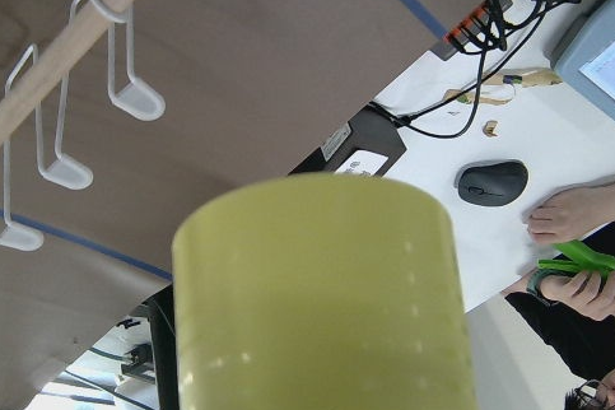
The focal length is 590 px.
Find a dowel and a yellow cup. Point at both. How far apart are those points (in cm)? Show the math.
Dowel: pixel (80, 35), depth: about 25.4 cm
Yellow cup: pixel (324, 344), depth: about 11.4 cm
Gap in the image plane: about 13.2 cm
Depth gap = 25.4 - 11.4 = 14.0 cm
Total distance = sqrt(gap in the image plane^2 + depth gap^2) = sqrt(13.2^2 + 14.0^2) = 19.2 cm
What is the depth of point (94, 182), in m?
0.560
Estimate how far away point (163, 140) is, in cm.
54.1
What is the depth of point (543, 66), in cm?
71.6
